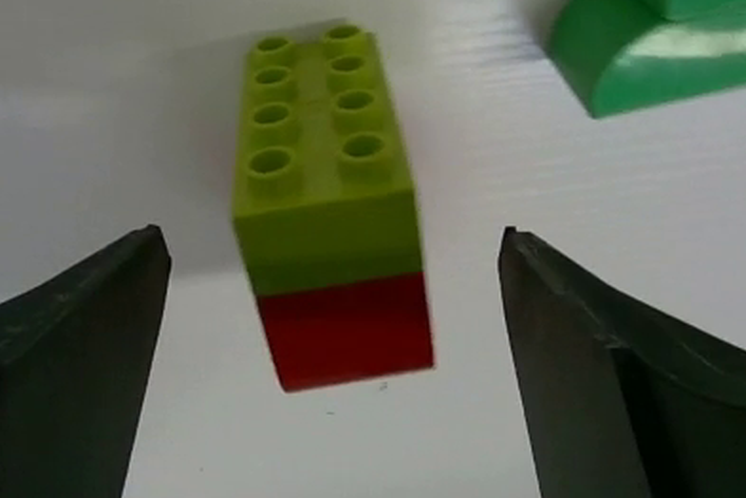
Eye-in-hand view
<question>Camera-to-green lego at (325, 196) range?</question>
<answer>0.124 m</answer>
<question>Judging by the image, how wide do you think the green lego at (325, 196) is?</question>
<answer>0.029 m</answer>
